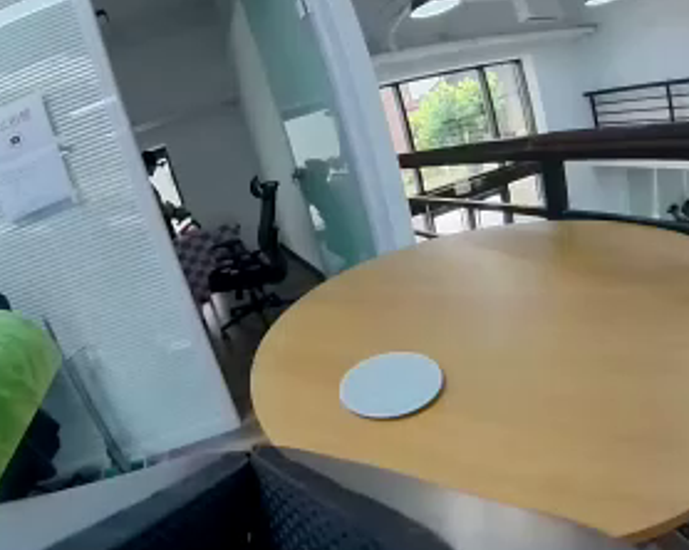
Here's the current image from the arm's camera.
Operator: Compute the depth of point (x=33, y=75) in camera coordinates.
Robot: Approx. 100.5 cm
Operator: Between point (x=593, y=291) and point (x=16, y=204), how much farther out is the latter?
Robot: Approx. 42.0 cm
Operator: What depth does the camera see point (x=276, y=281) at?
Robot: Approx. 269.2 cm
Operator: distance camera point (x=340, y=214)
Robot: Approx. 197.5 cm
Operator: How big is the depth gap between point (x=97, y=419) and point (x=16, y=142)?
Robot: Approx. 24.5 cm
